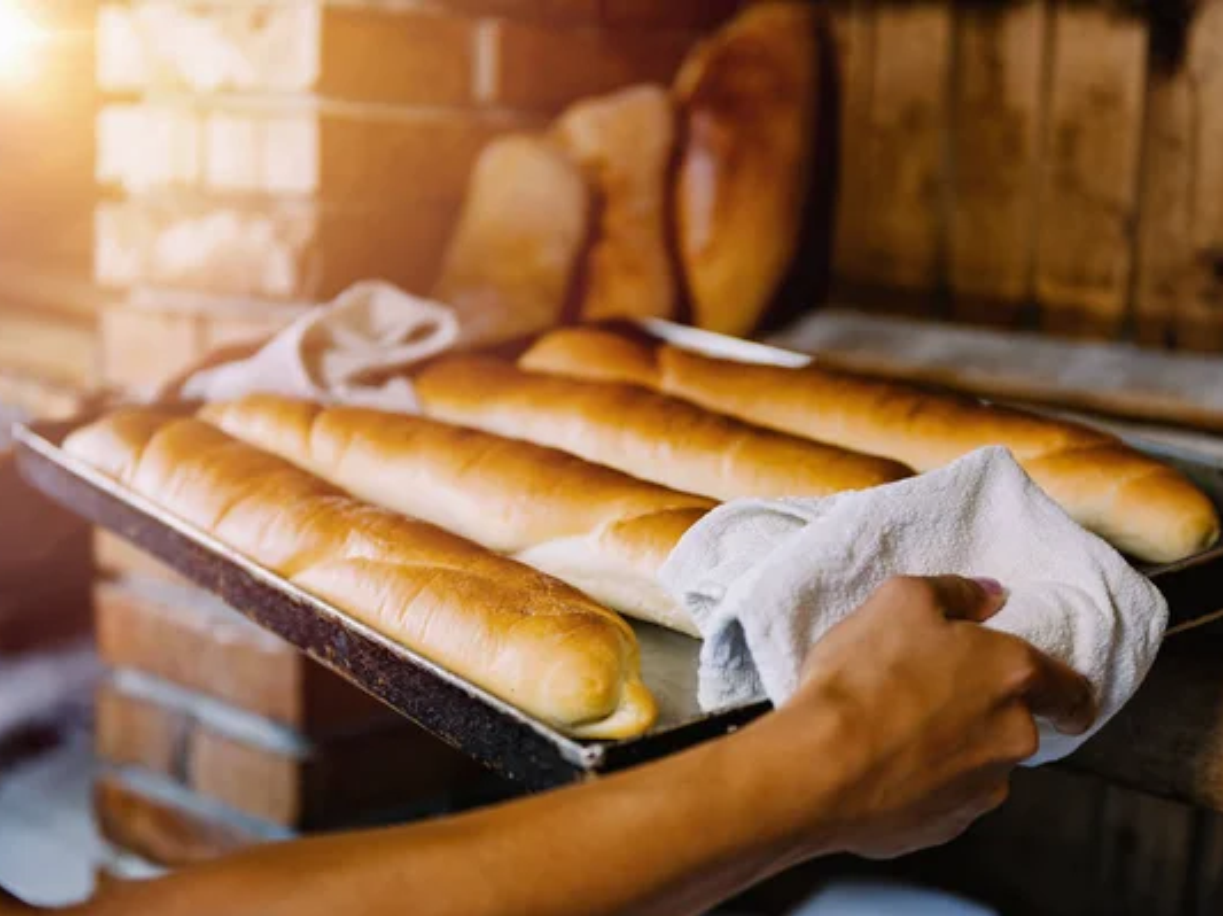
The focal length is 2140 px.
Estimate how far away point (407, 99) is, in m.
1.428
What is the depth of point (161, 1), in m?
1.452
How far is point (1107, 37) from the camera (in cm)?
139.0
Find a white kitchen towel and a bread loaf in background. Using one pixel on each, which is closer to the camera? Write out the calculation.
White kitchen towel: pixel (916, 536), depth ≈ 86.9 cm
Bread loaf in background: pixel (912, 432), depth ≈ 107.3 cm
Comparison: 86.9 < 107.3
Closer to the camera: white kitchen towel
